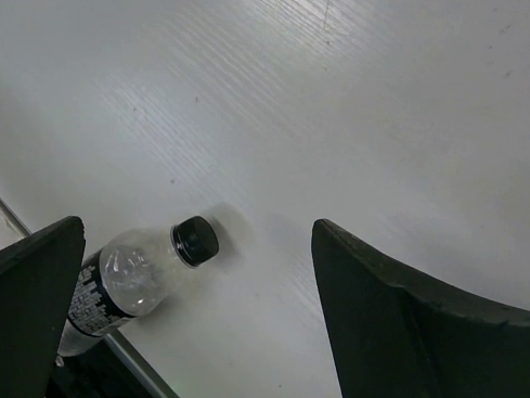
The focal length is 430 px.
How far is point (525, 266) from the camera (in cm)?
22.7
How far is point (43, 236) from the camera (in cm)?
11.8
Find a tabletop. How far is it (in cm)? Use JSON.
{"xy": [344, 46], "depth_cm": 24.8}
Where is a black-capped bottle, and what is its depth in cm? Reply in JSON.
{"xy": [128, 279], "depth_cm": 27.7}
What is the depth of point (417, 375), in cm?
7.1
